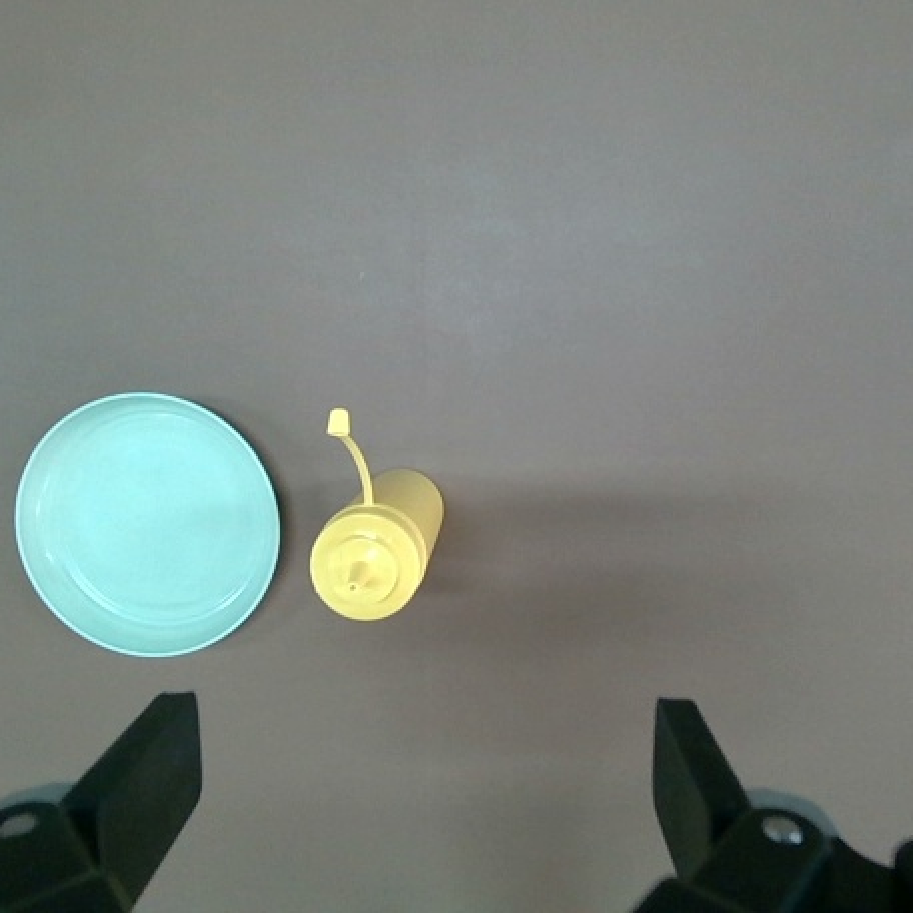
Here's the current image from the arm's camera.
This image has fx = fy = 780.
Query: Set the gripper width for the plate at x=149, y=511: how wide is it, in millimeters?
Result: approx. 195 mm
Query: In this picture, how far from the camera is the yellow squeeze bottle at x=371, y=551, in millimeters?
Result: approx. 416 mm
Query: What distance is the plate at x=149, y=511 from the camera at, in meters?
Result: approx. 0.582 m
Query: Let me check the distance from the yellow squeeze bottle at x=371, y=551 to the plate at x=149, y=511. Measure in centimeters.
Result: approx. 25.4 cm
